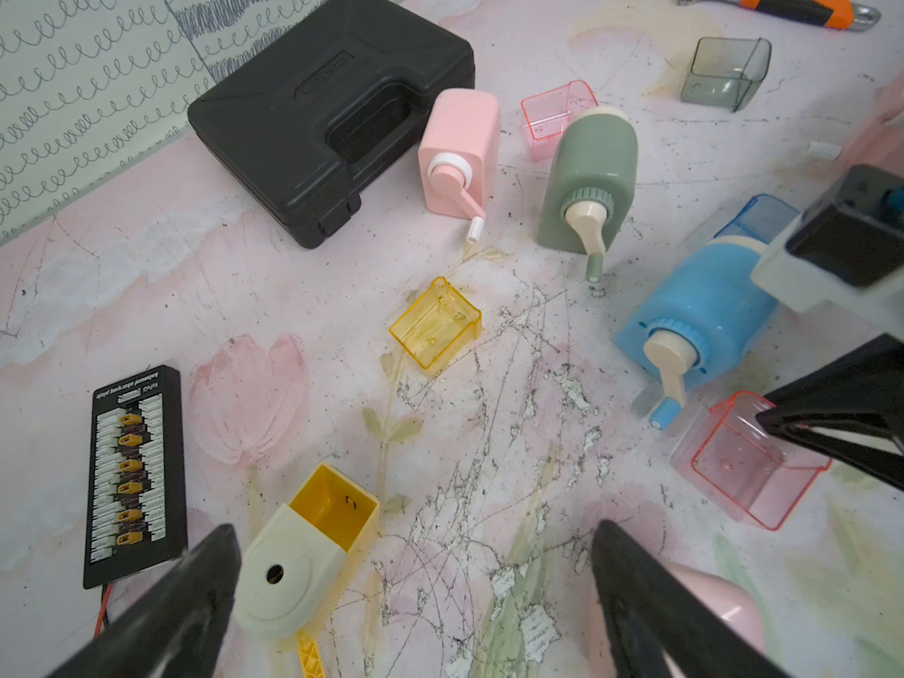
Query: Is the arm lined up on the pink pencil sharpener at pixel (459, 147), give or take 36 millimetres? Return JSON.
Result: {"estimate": false}
